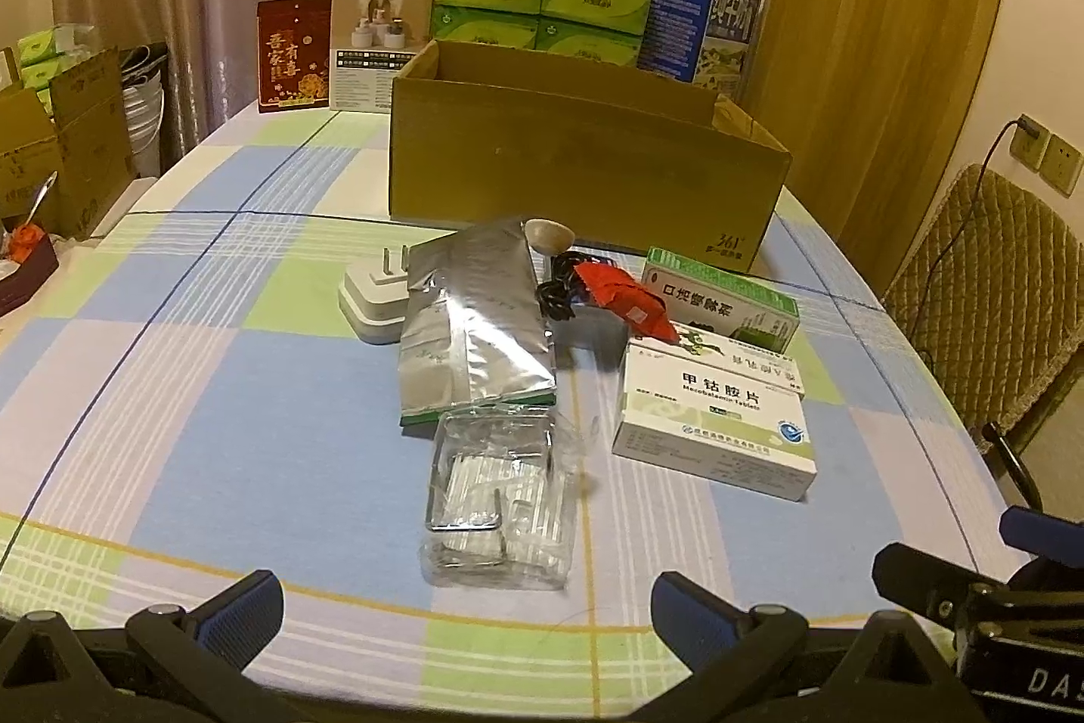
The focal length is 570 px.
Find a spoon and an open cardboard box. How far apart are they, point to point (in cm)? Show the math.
Spoon: at (548, 235), depth ≈ 34.7 cm
Open cardboard box: at (585, 159), depth ≈ 40.5 cm
Offset in the image plane ≈ 10.1 cm
Depth offset = 40.5 − 34.7 = 5.8 cm
Total distance = √(offset in the image plane² + depth offset²) = √(10.1² + 5.8²) = 11.6 cm
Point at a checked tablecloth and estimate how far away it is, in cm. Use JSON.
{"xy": [177, 413], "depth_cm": 29.1}
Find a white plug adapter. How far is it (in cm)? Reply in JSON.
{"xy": [373, 299], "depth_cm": 33.5}
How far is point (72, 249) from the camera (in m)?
0.889
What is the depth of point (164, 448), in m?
0.274
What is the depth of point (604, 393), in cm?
33.7
